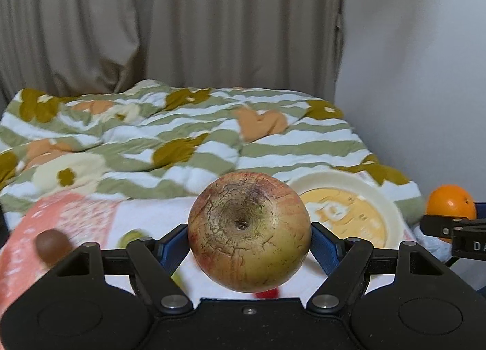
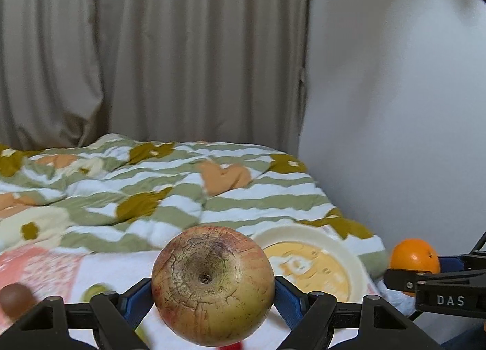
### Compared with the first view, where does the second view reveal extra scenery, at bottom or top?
Top.

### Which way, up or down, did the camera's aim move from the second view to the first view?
Down.

